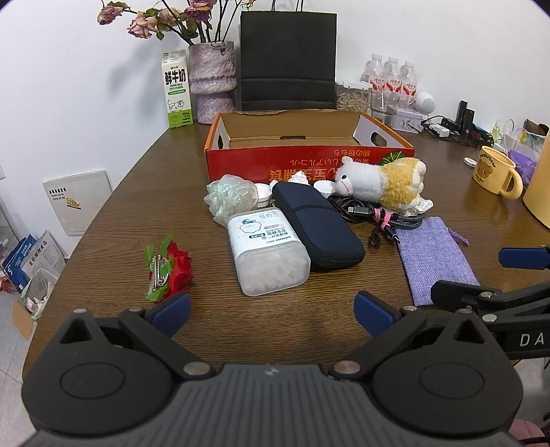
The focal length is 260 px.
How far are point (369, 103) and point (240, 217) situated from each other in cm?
61.4

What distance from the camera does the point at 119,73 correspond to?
62.8cm

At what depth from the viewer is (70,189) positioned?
876 mm

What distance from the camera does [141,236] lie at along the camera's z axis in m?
0.31

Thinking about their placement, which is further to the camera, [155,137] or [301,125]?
[155,137]

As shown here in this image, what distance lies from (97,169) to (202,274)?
3.008ft

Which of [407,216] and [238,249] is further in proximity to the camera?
[407,216]

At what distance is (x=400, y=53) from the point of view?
0.62m

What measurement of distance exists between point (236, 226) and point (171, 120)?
0.58 m

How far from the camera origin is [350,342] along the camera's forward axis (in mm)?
201

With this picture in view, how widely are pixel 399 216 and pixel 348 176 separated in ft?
0.28

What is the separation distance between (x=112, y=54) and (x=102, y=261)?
2.514 ft

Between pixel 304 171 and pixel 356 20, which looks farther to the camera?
pixel 356 20

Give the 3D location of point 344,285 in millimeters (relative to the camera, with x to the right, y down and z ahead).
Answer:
(72, 56, 250)

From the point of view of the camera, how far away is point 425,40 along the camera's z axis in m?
0.58

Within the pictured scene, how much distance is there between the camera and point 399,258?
27.6cm

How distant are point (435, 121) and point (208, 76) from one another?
0.80m

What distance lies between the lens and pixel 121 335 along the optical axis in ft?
0.27

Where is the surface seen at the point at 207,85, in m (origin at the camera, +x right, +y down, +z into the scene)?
(-0.176, -0.386, 0.592)

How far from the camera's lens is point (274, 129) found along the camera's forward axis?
1.797 feet

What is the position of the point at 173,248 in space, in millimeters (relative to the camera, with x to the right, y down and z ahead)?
(-95, 17, 232)

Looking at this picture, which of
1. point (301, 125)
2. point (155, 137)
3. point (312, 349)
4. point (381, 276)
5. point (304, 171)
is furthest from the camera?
point (155, 137)

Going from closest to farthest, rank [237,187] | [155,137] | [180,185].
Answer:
[237,187] < [180,185] < [155,137]
